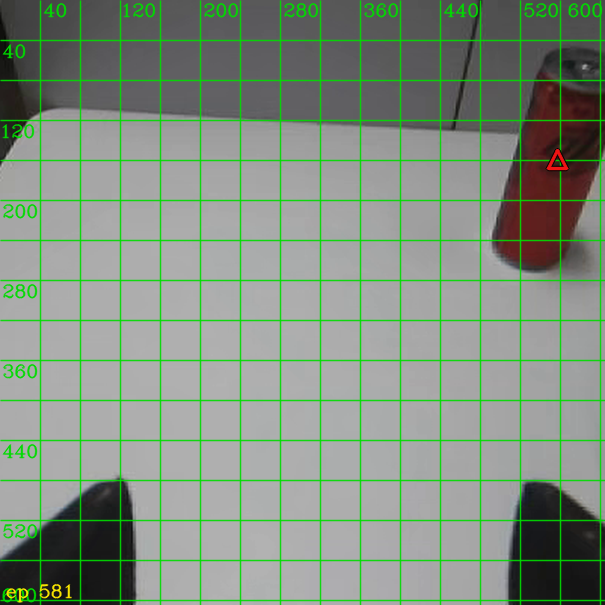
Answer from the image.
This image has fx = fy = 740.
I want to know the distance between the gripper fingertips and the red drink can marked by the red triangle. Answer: Roughly 416 mm.
